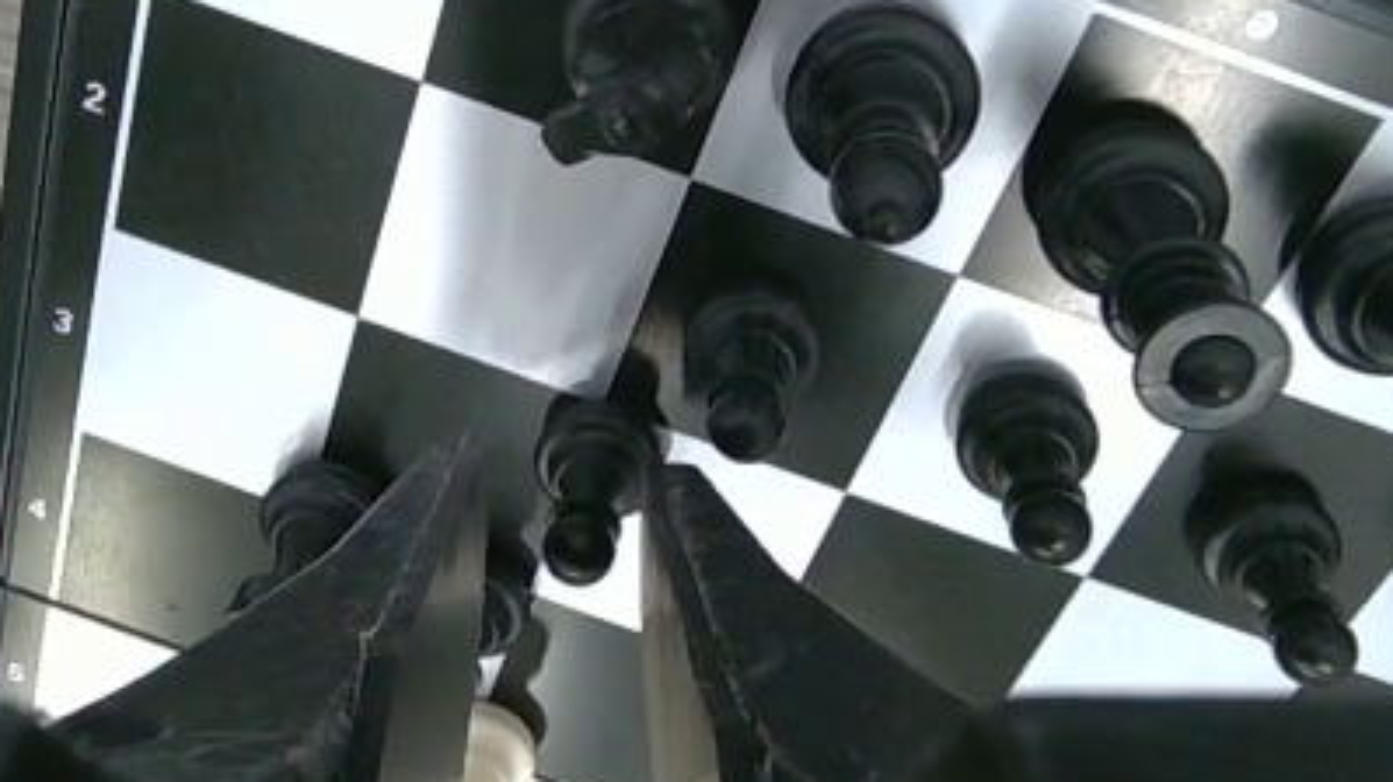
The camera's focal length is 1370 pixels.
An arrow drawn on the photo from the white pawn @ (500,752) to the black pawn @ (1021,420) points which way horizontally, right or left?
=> Right.
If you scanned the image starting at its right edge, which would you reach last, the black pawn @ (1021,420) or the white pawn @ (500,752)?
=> The white pawn.
